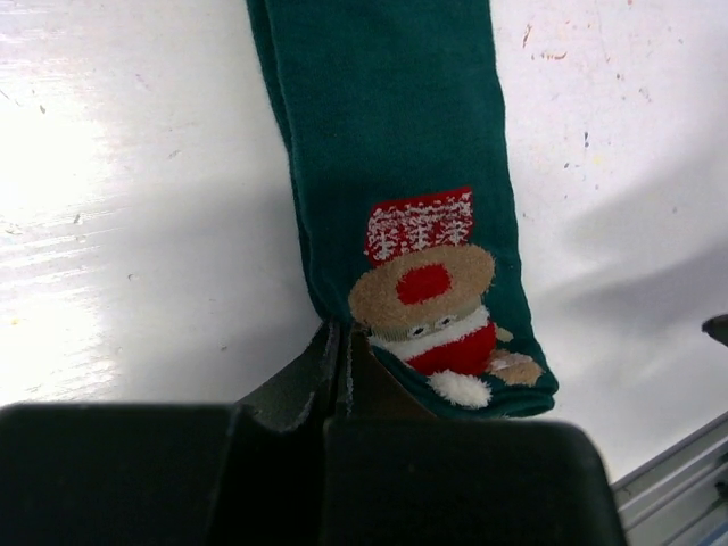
By my estimate, the point at (224, 181) is 0.132 metres from the camera.
Looking at the point at (408, 413) and the point at (390, 109), the one further back is the point at (390, 109).
In the real scene, the point at (610, 421) and the point at (390, 109) are separated by 0.194 metres, point to point.
Comparing how far the point at (284, 241) and the point at (610, 421) are from the camera, the farther is the point at (610, 421).
The photo places the point at (646, 56) at a depth of 0.200 metres.
By my estimate, the point at (212, 104) is 0.127 metres from the camera.
Going straight from the point at (408, 413) to the point at (646, 56) covers 0.213 metres.
A straight line from the point at (212, 104) to the point at (284, 241) would be 0.045 metres long.
